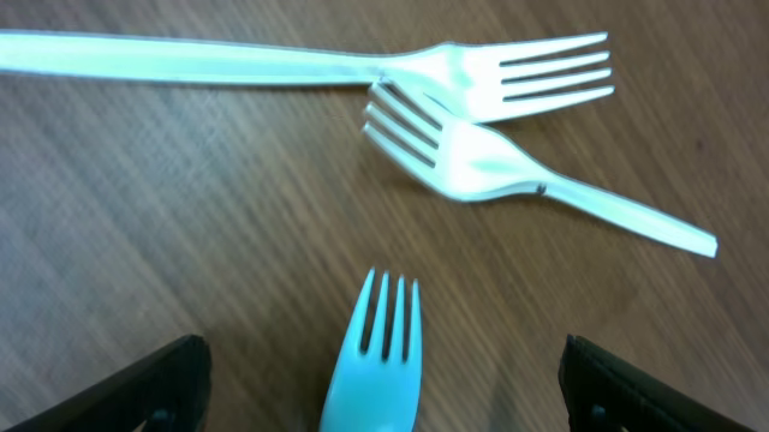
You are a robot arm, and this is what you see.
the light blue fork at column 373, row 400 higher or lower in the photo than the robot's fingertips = Lower
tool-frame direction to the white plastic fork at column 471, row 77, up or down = Up
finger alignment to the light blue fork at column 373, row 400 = Left: 0.1 in, down: 0.6 in
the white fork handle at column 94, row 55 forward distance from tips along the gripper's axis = 1.5 in
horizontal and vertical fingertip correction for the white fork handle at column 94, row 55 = Left: 2.9 in, up: 2.6 in
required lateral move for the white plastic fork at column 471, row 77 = Right
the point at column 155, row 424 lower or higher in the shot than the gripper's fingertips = Lower
